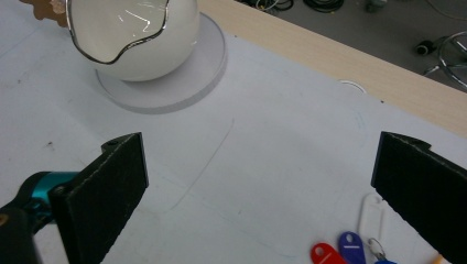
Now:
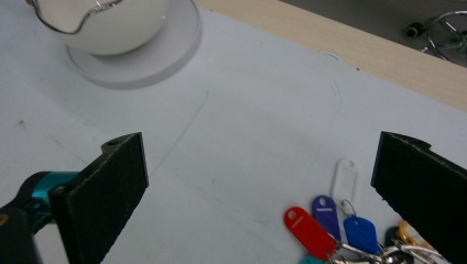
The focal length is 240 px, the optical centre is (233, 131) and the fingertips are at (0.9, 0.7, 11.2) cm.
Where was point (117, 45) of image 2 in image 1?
[147, 72]
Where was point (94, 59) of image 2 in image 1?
[123, 84]
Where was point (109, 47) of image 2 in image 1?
[140, 74]
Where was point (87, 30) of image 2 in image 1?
[122, 60]
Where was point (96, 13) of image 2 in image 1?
[133, 46]
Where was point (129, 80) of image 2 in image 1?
[157, 105]
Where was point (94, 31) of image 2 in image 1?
[128, 61]
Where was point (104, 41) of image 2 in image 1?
[137, 70]
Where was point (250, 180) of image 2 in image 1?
[277, 213]
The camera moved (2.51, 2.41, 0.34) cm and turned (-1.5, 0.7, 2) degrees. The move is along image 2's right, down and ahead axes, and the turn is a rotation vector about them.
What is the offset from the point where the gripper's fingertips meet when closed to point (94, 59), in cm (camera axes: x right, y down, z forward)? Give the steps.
Same point in image 1: (123, 84)
Lens distortion: small
Corrected for the turn = (123, 84) rotated by (1.5, -0.7, -2) degrees = (117, 81)
Parallax in x = 117 − 94 = 23 px
Pixels from centre = 117 − 233 = -116 px
Depth = (focal length × move right − pixels from centre × move ahead) ÷ parallax = (240 × 2.51 − (-116) × 0.34) ÷ 23 = (602.4 − (-39.44)) ÷ 23 = 641.84 ÷ 23 = 27.9 cm
Right of the camera = (x − centre x) × depth ÷ focal length = (94 − 233) × 27.9 ÷ 240 = -16.2 cm
Down from the camera = (y − centre y) × depth ÷ focal length = (59 − 131) × 27.9 ÷ 240 = -8.4 cm
Offset = (right, down, depth) − fingertips = (-16.2, -8.4, 27.9) − (0.9, 0.7, 11.2) = (-17.1, -9.1, 16.7) cm
Would closing now pinch that exact spot? no
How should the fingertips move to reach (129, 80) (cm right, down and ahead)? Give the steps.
Same point in image 1: (157, 105)
Lens distortion: small
Corrected for the turn = (157, 105) rotated by (1.5, -0.7, -2) degrees = (153, 101)
Parallax in x = 153 − 129 = 24 px
Pixels from centre = 153 − 233 = -80 px
Depth = (focal length × move right − pixels from centre × move ahead) ÷ parallax = (240 × 2.51 − (-80) × 0.34) ÷ 24 = (602.4 − (-27.2)) ÷ 24 = 629.6 ÷ 24 = 26.2 cm
Right of the camera = (x − centre x) × depth ÷ focal length = (129 − 233) × 26.2 ÷ 240 = -11.4 cm
Down from the camera = (y − centre y) × depth ÷ focal length = (80 − 131) × 26.2 ÷ 240 = -5.6 cm
Offset = (right, down, depth) − fingertips = (-11.4, -5.6, 26.2) − (0.9, 0.7, 11.2) = (-12.3, -6.3, 15.0) cm
Would closing now pinch that exact spot? no
